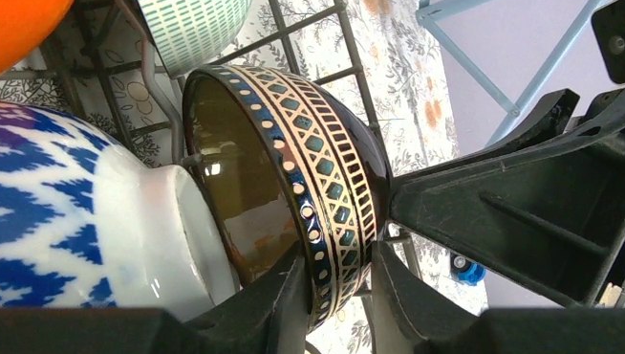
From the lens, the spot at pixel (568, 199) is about 0.150 m away.
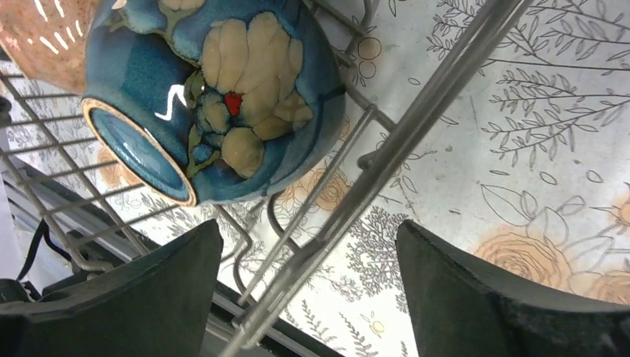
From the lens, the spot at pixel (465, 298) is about 0.084 m away.
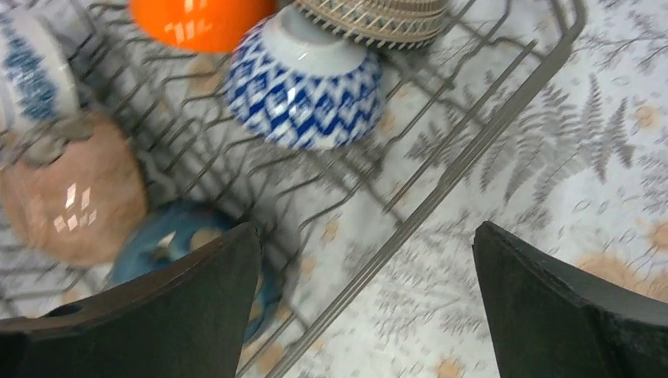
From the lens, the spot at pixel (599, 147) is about 0.286 m away.
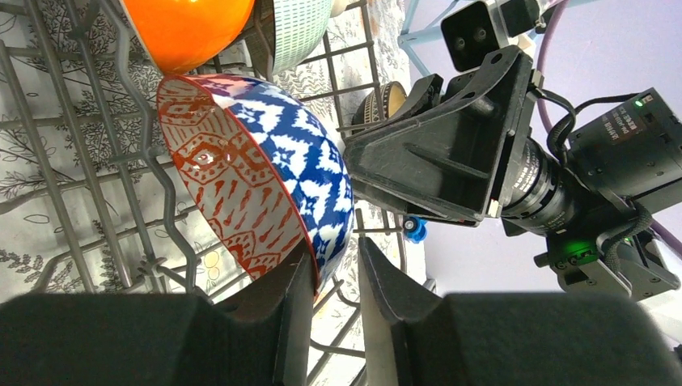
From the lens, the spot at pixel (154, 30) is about 0.126 m away.
